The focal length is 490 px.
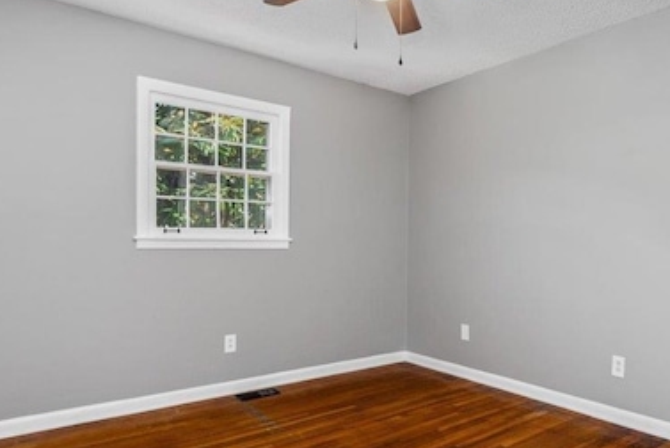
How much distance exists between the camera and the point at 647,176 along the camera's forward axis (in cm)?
275

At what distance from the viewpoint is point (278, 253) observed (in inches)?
157

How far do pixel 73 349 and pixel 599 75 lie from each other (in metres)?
3.71

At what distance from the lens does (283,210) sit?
4.01 m

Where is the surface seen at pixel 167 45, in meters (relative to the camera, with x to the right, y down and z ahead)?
(-1.08, -1.19, 3.58)

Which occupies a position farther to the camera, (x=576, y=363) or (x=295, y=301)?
(x=295, y=301)

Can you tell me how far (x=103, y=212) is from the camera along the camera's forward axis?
335cm

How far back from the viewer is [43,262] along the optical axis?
125 inches

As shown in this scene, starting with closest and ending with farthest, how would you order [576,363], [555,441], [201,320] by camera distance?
[555,441] → [576,363] → [201,320]

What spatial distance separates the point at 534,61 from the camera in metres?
3.49

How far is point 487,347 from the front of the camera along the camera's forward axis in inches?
147

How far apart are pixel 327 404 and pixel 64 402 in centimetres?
156

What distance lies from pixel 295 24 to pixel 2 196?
196cm

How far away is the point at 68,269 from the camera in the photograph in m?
3.24

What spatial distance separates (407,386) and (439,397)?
0.35 metres

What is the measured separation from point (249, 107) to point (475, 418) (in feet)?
8.96

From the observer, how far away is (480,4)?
2815mm

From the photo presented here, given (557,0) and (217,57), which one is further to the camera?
(217,57)

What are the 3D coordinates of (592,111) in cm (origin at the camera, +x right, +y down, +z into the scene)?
(172, -75, 308)

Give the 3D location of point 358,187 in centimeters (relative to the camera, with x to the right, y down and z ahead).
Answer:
(23, -31, 437)

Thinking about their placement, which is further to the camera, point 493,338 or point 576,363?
point 493,338

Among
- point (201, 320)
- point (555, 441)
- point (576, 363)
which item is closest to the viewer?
point (555, 441)

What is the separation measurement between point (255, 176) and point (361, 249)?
3.62 feet
